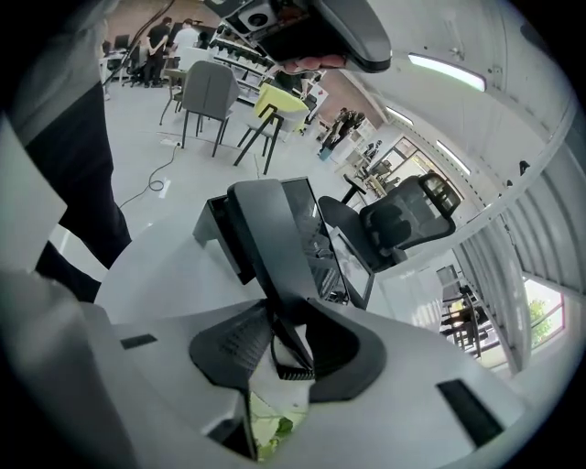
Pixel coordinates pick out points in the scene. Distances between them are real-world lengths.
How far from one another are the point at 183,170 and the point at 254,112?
3.646 feet

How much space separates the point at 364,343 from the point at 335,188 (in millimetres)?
2863

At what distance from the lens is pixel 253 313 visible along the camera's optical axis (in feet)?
0.255

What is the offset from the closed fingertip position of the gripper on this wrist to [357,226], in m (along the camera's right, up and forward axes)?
(0.488, 0.096, 0.866)

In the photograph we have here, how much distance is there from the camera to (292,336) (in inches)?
3.93

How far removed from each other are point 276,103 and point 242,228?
1.908 meters

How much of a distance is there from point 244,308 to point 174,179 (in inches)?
48.86

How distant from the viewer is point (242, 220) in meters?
0.084

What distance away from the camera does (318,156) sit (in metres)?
3.331

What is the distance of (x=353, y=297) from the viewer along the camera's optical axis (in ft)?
0.757

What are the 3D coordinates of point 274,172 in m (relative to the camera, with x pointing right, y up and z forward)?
(-0.234, 0.763, 1.680)

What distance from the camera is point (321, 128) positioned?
13.181ft

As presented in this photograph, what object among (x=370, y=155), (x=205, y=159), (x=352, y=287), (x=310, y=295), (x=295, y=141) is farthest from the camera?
(x=370, y=155)

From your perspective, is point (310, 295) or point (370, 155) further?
point (370, 155)

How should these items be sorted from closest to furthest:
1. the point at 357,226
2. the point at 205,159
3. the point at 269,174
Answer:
1. the point at 357,226
2. the point at 205,159
3. the point at 269,174

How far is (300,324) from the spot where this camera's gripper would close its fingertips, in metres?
0.026

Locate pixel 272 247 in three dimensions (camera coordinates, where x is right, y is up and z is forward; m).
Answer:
(-0.014, -0.011, 0.095)

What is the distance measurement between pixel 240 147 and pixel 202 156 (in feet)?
1.939

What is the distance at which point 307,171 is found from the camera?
2308mm

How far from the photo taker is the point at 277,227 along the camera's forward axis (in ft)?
0.320

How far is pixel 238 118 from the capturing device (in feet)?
6.991

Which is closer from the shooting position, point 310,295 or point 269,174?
point 310,295

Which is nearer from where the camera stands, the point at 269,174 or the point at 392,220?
the point at 392,220

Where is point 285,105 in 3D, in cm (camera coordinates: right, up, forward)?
(-8.7, 150.3, 130.6)

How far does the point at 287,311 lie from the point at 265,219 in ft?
0.229

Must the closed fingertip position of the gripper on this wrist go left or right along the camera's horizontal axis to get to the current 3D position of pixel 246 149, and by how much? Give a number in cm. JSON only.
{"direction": "left", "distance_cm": 42.4}

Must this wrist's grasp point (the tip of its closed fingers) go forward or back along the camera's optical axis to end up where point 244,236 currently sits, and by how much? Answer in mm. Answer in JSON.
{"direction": "back", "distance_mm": 19}
